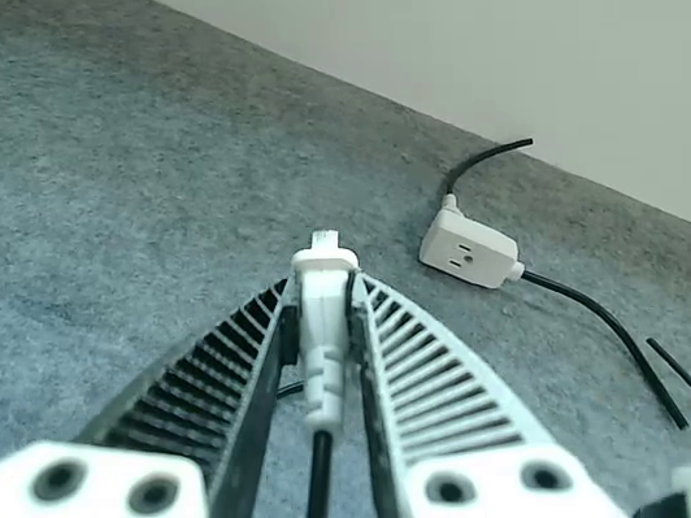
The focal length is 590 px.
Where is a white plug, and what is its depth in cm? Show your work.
Pixel: (460, 246)
Opposite edges: (431, 225), (521, 272)
Span in the image = √((521 - 431)² + (272 - 225)²) = 102 px
True span ≈ 5.5 cm
Distance from the camera = focal length × true span / span in the image = 590 × 5.5 / 102 = 31.8 cm
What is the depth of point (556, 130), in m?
0.460
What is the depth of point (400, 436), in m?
0.083
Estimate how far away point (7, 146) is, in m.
0.312
